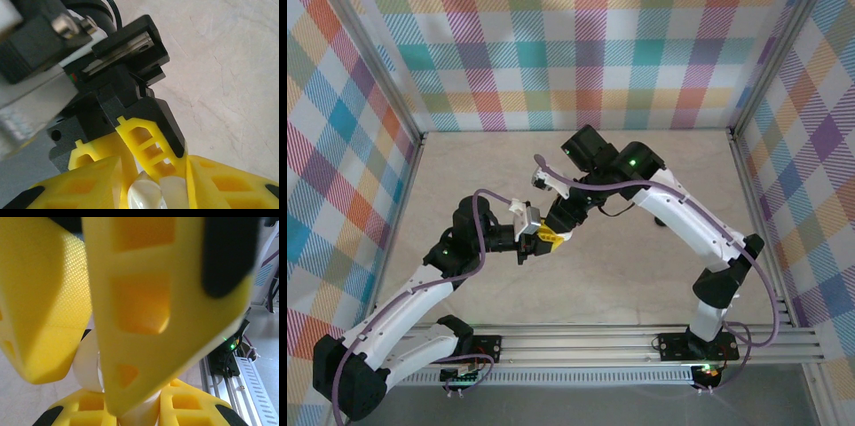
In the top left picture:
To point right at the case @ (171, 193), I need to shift 1 cm to the right and 1 cm down.
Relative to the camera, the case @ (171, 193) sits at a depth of 9 cm.
